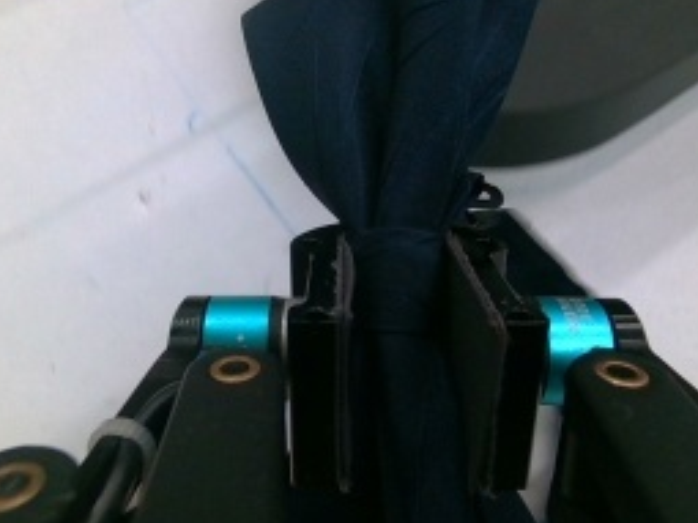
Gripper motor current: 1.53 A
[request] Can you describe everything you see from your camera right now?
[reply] My two black gripper jaws, with bright blue cylindrical parts at their joints, are on either side of some dark navy fabric that is gathered in the middle and fans out above. Behind it is a white surface with a faint blue line and a few marks. A dark grey object with a curved edge is at the upper right.
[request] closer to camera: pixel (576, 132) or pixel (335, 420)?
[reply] It looks like pixel (335, 420) is nearer.
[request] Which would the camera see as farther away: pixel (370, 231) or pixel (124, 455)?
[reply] Pixel (370, 231), it's more distant.
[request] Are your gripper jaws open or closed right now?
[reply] Partly open
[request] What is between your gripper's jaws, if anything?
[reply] Gathered dark navy fabric
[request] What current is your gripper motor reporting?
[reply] My gripper motor current reads 1.53 A.
